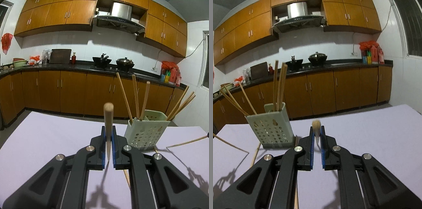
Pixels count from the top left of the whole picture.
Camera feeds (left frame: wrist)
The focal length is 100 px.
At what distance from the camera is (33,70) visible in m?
1.17

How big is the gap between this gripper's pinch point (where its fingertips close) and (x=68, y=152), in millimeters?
224

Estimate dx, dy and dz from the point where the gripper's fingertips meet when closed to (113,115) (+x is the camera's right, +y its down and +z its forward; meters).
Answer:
(0.145, 0.152, 1.497)

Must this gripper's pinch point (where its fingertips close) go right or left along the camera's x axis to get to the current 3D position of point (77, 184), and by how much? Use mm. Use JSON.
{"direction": "left", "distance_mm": 21}

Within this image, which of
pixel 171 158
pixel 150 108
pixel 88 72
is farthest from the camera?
pixel 150 108

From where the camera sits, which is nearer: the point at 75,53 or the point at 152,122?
the point at 152,122

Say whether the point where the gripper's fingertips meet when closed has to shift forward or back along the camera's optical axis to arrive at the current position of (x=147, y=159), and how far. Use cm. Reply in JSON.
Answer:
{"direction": "back", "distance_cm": 6.2}

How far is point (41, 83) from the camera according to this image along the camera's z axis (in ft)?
4.17

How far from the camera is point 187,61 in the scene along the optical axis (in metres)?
1.42

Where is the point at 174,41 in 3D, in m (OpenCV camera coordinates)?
(1.398, -1.285, 1.307)

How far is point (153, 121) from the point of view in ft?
0.83

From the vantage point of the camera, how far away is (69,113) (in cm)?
156.0

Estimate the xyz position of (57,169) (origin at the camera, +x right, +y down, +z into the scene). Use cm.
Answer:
(-3.3, 4.5, 5.1)

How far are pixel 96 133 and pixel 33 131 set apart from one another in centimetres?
26.5

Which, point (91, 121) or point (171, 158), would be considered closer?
point (171, 158)

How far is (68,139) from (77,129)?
68 millimetres

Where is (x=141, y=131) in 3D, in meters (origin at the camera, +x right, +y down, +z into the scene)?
(0.111, 0.081, 0.271)

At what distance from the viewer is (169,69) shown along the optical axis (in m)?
1.69

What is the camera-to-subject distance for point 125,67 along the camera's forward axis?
153.9cm

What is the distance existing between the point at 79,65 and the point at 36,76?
2.489 ft

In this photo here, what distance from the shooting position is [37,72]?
1193 mm

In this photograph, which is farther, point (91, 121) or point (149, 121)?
point (91, 121)

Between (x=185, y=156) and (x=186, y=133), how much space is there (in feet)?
0.80

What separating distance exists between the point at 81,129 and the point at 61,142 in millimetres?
109

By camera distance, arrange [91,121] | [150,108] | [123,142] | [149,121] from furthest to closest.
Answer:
1. [150,108]
2. [91,121]
3. [149,121]
4. [123,142]

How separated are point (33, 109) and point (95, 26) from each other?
1933 millimetres

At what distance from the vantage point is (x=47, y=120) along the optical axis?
0.40 meters
